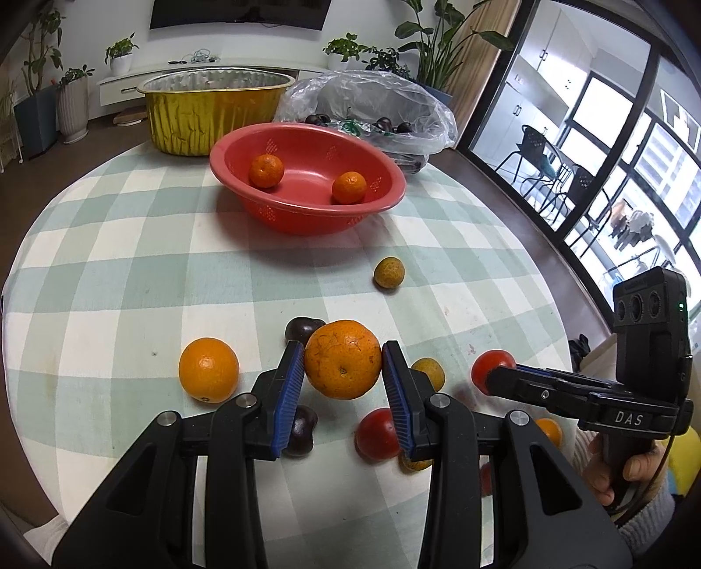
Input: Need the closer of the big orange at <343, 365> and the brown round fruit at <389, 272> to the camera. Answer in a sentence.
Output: Measured from the camera, the closer of the big orange at <343, 365> and the brown round fruit at <389, 272> is the big orange.
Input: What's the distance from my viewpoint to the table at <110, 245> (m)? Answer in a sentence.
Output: Relative to the camera, the table at <110, 245> sits at a depth of 0.18 meters.
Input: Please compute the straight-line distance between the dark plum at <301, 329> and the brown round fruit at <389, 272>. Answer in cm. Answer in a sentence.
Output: The 3D distance between the dark plum at <301, 329> and the brown round fruit at <389, 272> comes to 9 centimeters.
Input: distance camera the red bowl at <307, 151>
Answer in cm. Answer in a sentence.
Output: The distance from the camera to the red bowl at <307, 151> is 31 centimeters.
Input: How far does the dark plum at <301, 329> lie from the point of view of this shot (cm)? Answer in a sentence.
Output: The dark plum at <301, 329> appears at a camera distance of 17 centimeters.
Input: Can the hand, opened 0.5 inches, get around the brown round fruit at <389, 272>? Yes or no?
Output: No
